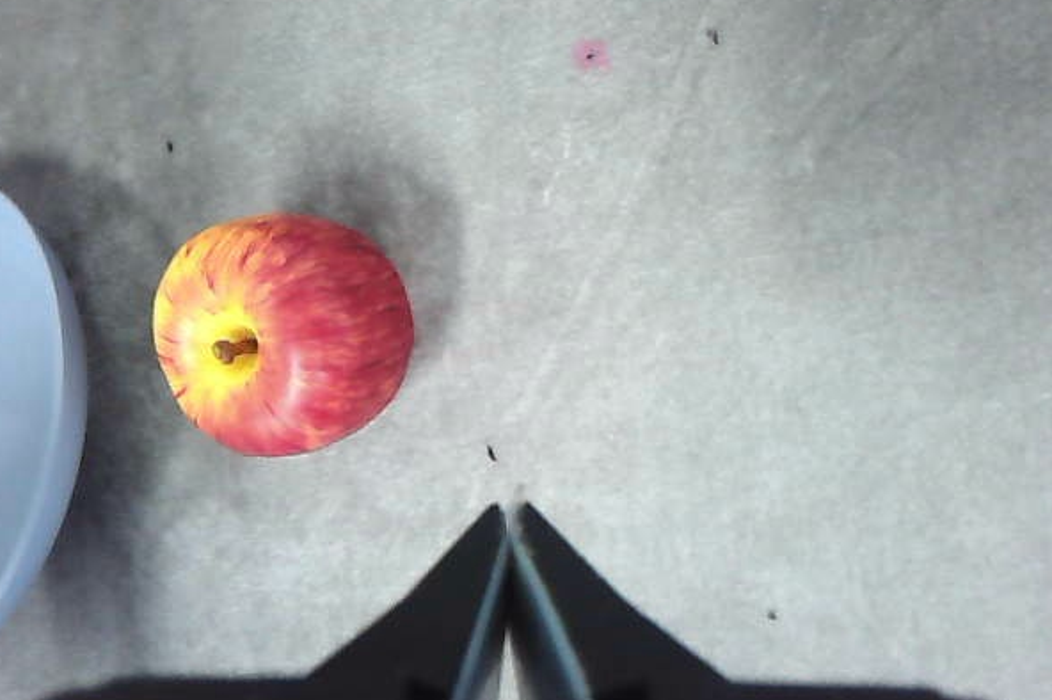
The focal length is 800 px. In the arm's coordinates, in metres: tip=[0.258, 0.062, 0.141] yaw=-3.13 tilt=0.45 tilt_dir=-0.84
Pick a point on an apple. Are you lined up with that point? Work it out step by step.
Apple: pixel (285, 333)
Going straight down, the gripper lands at: (634, 435)
Offset right in the picture ≈ -0.088 m
Offset up in the picture ≈ 0.032 m
Picture right, in the arm's axes = (cos(yaw), sin(yaw)) = (cos(-3.13), sin(-3.13)) = (-1.000, -0.012)
Picture up, in the arm's axes = (-sin(yaw), cos(yaw)) = (0.012, -1.000)
Move = offset right × picture right + offset up × picture up = -0.088 × (-1.000, -0.012) + 0.032 × (0.012, -1.000) = (0.088, -0.031) m
New position = tip + move = (0.258, 0.062) + (0.088, -0.031) = (0.346, 0.031) m
Distance to move = √(0.088² + (-0.031)²) = 0.093 m
Lined up (within 0.02 m)? 0.093 ≥ 0.02, so no
